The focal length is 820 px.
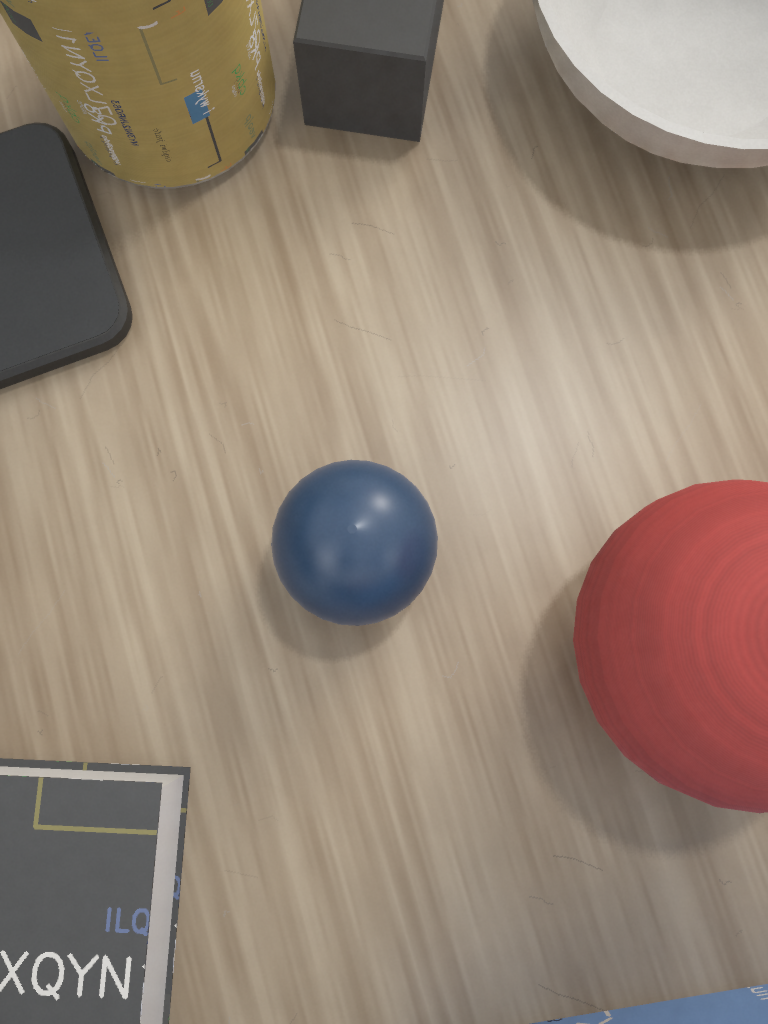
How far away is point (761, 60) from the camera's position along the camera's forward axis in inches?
10.22

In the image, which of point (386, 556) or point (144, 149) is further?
point (144, 149)

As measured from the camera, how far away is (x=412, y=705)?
0.23m

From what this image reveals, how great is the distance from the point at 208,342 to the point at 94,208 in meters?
0.06

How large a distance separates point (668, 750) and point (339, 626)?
94mm

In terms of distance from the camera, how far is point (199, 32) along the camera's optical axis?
0.654 ft

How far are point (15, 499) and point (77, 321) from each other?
0.05 m

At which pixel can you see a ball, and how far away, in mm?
[354,542], 192 mm

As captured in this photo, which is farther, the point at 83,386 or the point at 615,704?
the point at 83,386

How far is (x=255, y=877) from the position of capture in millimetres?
219

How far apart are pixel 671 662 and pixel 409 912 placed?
104mm

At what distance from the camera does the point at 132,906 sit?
189 mm

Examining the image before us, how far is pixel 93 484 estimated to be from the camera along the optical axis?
9.36 inches

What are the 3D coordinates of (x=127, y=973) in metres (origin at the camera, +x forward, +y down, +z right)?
(0.186, 0.104, -0.058)

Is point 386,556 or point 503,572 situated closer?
point 386,556

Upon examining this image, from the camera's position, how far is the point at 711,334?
247 mm

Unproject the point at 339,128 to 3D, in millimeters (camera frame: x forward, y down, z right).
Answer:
(257, -120, -14)

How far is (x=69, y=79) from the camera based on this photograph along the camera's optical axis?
0.680 ft
